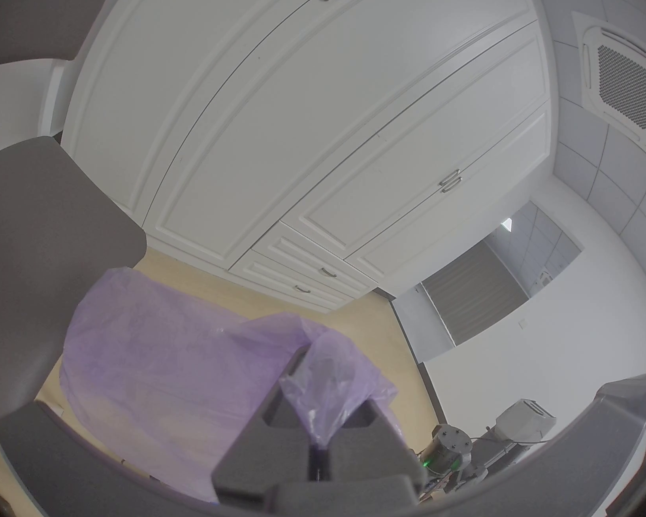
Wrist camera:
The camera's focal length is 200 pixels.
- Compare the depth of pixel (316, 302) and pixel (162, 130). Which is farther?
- Checking pixel (316, 302) against pixel (162, 130), the farther from the camera turns out to be pixel (316, 302).
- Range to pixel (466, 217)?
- Pixel (466, 217) lies at roughly 962 millimeters from the camera.
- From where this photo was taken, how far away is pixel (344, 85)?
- The camera sees pixel (344, 85) at a depth of 431 millimeters.
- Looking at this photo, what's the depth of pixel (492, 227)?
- Relative to the camera, pixel (492, 227) sits at a depth of 2072 millimeters.
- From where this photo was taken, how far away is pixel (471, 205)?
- The camera depth at pixel (471, 205) is 897 millimeters.
